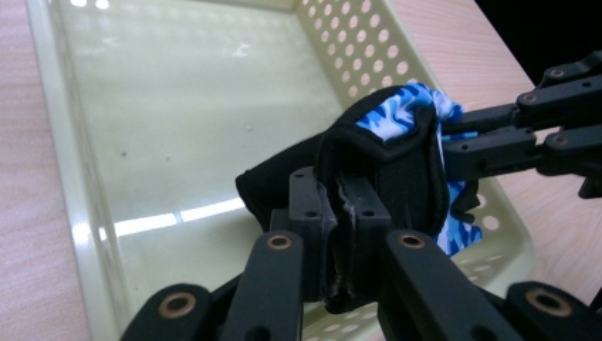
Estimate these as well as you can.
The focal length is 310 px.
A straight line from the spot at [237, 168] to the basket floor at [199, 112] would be 4.6 cm long.
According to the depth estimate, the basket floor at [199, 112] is 20.7 cm from the camera.
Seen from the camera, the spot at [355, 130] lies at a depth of 10.0 cm.
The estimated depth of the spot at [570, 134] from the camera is 13.2 cm.
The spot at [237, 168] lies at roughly 20.3 cm from the camera.
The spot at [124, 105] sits 18.4 cm from the camera.
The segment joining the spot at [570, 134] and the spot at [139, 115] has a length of 22.2 cm.
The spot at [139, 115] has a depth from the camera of 18.6 cm.
